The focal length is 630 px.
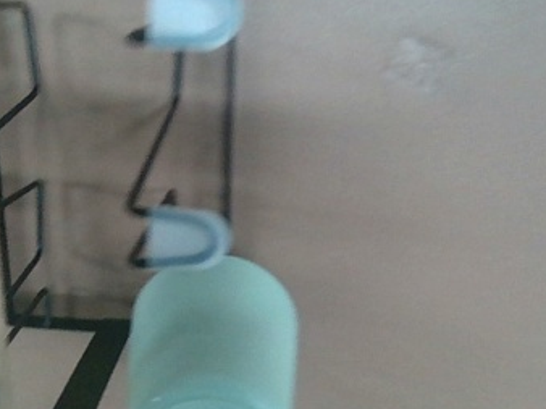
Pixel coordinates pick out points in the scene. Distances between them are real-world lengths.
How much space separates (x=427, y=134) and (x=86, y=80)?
7.10 inches

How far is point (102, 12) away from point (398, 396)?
0.278 m

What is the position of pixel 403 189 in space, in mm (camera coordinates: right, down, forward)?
(70, -7, 343)

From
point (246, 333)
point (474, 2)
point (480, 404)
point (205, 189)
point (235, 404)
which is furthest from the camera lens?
point (480, 404)

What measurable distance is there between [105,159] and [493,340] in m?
0.247

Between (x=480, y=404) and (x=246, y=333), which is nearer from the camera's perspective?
(x=246, y=333)

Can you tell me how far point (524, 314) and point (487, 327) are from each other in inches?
0.87

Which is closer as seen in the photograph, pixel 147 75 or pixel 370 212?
pixel 147 75

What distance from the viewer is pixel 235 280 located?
0.914 feet

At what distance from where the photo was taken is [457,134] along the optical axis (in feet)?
1.098

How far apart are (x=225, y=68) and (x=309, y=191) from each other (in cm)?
7.9

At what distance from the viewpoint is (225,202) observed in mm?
345

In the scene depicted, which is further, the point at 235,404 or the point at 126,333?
the point at 126,333

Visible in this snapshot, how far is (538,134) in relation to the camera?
33.5cm

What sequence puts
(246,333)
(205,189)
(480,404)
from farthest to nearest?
(480,404) > (205,189) > (246,333)

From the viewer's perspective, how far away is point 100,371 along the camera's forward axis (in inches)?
12.62

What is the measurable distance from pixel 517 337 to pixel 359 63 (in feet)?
0.611

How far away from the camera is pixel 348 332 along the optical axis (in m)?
0.369

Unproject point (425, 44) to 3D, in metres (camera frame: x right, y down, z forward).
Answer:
(0.076, -0.079, 0.321)

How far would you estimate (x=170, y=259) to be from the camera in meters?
0.195

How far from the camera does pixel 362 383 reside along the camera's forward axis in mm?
380

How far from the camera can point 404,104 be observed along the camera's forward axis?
12.99 inches

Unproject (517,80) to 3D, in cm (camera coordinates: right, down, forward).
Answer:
(12.4, -6.3, 32.6)
